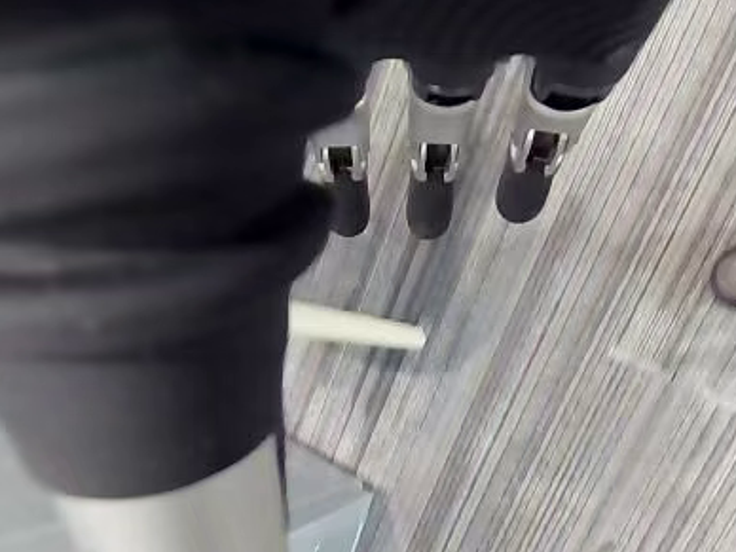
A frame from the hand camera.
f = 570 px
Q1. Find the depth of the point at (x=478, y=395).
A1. 61.3 centimeters.

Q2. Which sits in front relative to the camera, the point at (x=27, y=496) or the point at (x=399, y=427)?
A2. The point at (x=27, y=496).

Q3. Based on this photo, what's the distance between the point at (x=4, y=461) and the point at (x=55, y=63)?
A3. 50.6 centimeters.

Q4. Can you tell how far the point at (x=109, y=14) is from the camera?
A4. 4.1 centimeters.

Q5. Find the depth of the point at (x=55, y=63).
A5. 4.2 centimeters.

